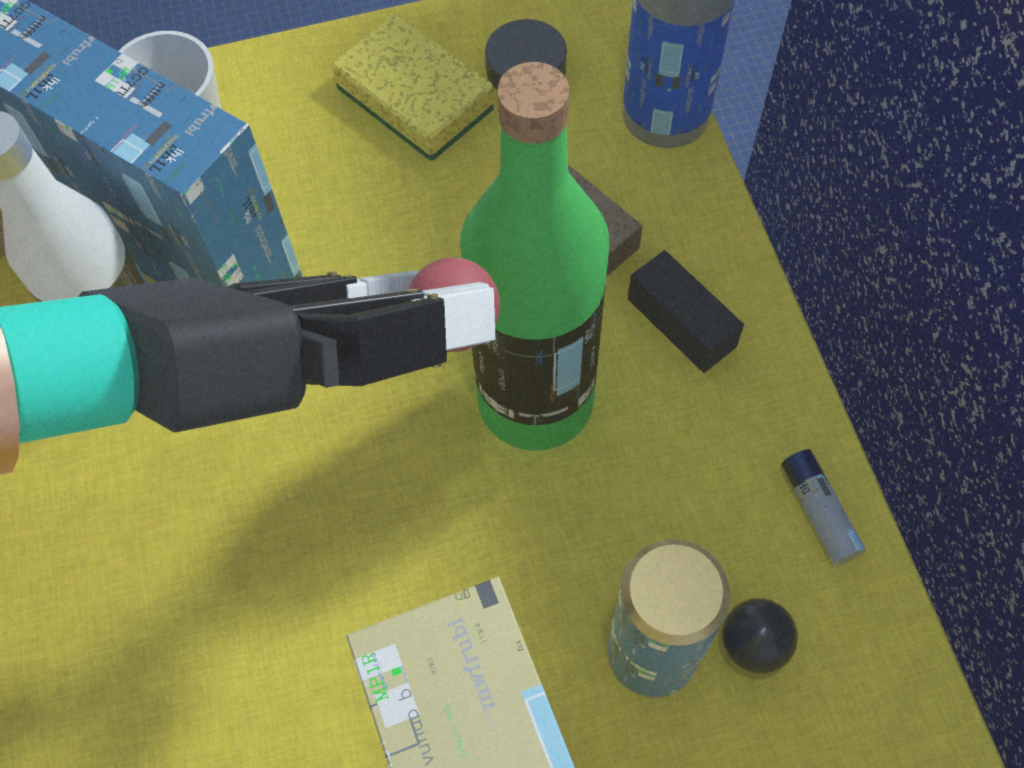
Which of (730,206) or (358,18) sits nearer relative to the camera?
(730,206)

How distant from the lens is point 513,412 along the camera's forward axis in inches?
27.32

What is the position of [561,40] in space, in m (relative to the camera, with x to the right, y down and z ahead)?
(0.037, -0.255, 0.862)

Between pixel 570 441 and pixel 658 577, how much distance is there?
0.624 ft

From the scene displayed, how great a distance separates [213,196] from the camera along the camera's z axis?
0.66m

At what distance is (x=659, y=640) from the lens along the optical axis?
555mm

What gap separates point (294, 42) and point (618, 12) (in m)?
0.25

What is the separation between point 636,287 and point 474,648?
1.345ft

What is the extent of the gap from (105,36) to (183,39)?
1.13 m

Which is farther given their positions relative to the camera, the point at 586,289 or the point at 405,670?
the point at 586,289

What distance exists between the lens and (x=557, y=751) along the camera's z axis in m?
0.38

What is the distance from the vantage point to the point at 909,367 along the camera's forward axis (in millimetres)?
1001

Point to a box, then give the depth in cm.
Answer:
[143, 153], 64.3 cm

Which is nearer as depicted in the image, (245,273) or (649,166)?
(245,273)

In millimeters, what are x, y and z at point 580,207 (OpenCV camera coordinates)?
(33, -85, 556)

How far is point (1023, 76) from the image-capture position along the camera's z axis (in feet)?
2.41

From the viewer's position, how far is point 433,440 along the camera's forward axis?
74.5 cm

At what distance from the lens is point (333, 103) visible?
2.848ft
